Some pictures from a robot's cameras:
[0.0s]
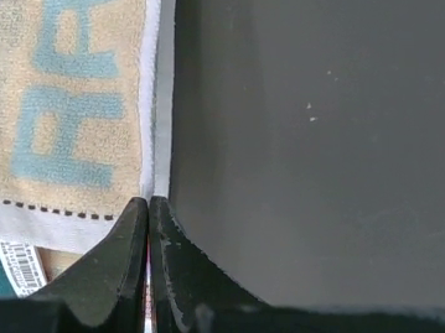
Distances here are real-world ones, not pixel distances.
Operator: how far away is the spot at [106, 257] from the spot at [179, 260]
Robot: roughly 0.6 inches
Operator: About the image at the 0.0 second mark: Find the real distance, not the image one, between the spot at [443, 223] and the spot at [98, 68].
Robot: roughly 5.7 inches
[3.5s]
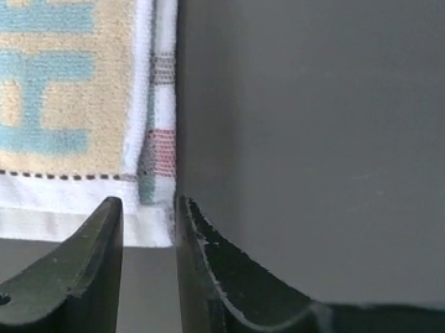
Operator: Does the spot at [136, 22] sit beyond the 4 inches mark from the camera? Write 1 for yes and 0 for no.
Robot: 1
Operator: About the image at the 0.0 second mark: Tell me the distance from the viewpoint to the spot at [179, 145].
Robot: roughly 8.0 inches
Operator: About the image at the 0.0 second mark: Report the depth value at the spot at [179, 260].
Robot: roughly 3.7 inches
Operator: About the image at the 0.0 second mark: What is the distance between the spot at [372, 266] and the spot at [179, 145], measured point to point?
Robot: roughly 3.6 inches
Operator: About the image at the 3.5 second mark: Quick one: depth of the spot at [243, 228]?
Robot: roughly 6.7 inches
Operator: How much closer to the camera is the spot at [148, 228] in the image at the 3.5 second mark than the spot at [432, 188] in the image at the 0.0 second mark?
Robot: 1.2 inches
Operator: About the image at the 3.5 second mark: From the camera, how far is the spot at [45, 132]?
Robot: roughly 6.4 inches
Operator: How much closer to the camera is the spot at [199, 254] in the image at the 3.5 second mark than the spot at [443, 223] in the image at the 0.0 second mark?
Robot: 4.0 inches
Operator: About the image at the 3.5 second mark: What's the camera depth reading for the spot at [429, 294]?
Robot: roughly 6.7 inches
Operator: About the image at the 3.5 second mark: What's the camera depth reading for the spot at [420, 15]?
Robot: roughly 6.0 inches
